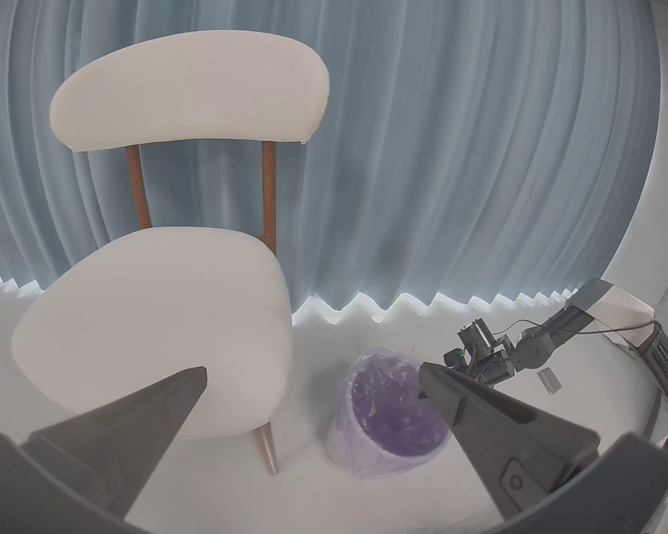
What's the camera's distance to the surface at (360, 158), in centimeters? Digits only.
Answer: 59.6
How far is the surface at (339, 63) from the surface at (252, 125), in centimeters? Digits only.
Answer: 31.9
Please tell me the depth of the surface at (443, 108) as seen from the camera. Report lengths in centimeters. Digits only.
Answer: 52.7
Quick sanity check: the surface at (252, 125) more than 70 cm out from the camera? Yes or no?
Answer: No
